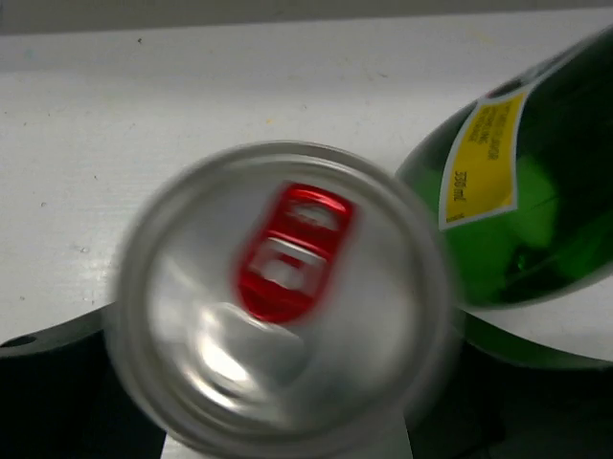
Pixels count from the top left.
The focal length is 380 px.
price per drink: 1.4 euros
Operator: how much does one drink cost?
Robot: 1.4 euros
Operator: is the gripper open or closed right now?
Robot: it's open
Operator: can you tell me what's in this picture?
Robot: a slightly blurry close-up of the top of a silver drink can with a red pull tab, next to a green bottle on a white surface, with dark gripper fingers at the bottom.
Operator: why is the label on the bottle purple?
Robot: it's not purple, it's yellow
Operator: Can you tell how far the spot at pixel [134, 89] is from the camera?
Robot: 0.209m
